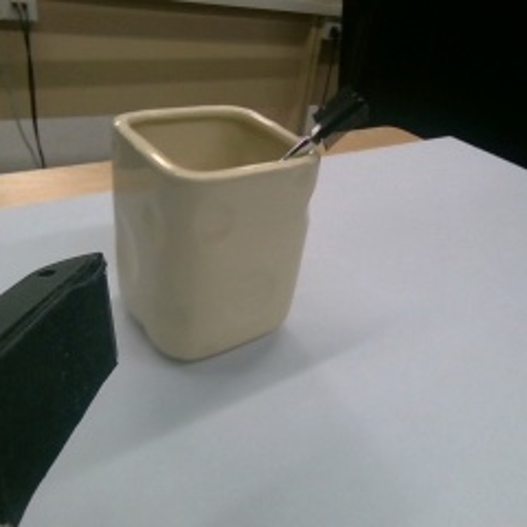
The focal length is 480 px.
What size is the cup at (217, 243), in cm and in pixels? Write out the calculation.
Physical size ≈ 13.3 cm
Endpoints: (217, 106), (217, 354)
Size in the image = 354 − 106 = 248 px
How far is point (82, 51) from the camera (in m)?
1.412
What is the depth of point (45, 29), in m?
1.323
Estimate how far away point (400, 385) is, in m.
0.263
